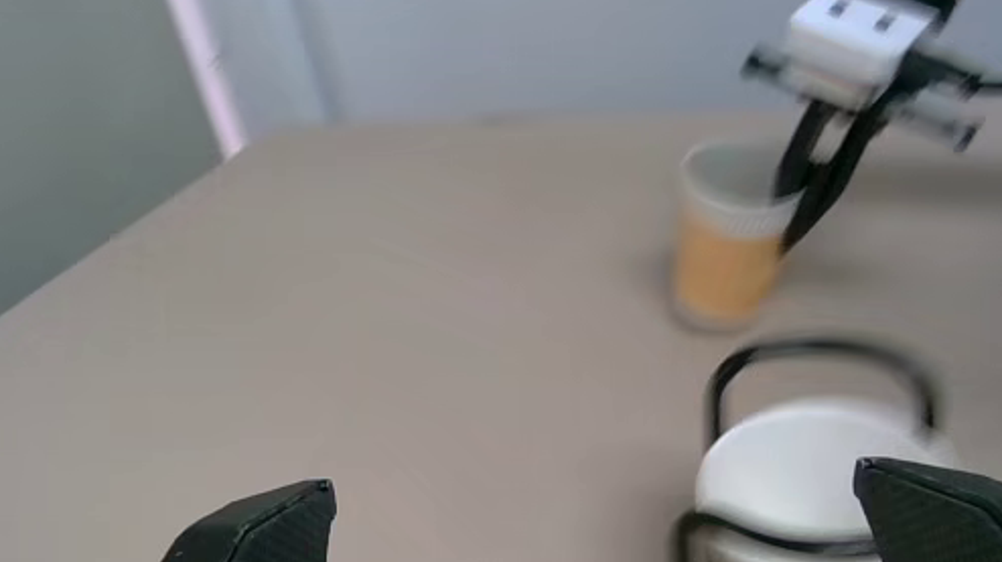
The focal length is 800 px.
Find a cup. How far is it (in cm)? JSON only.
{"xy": [735, 222], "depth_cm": 39.2}
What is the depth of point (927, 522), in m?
0.088
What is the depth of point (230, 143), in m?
0.963
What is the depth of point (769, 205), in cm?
38.8
